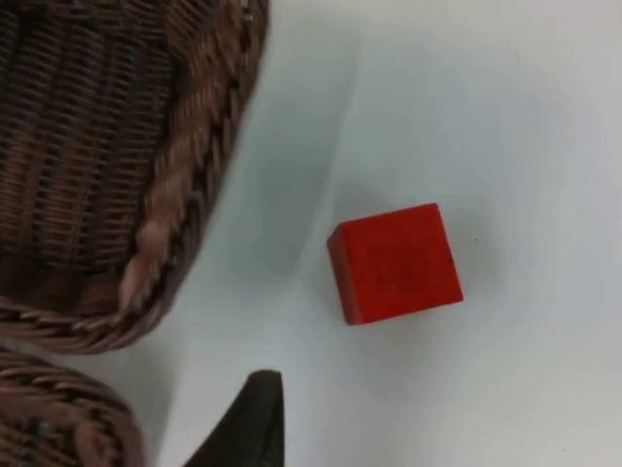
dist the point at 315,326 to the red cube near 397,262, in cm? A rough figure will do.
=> 6 centimeters
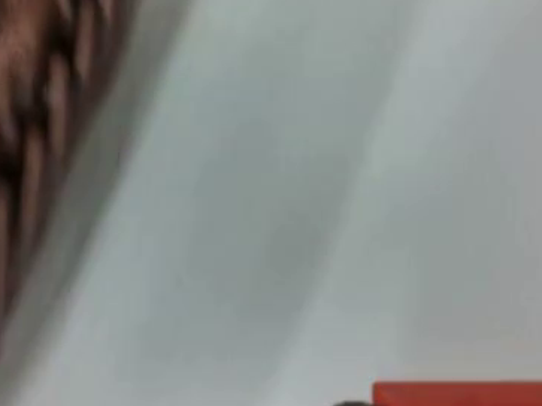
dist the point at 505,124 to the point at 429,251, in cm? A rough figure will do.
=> 4 centimeters
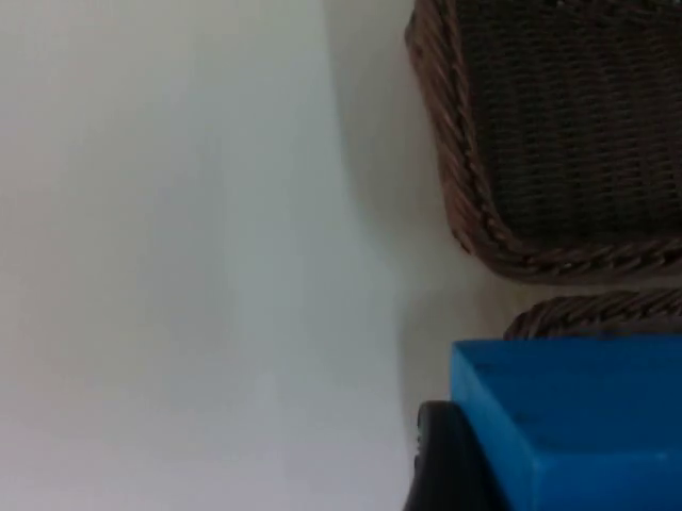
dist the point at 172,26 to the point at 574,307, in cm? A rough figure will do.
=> 23 centimeters
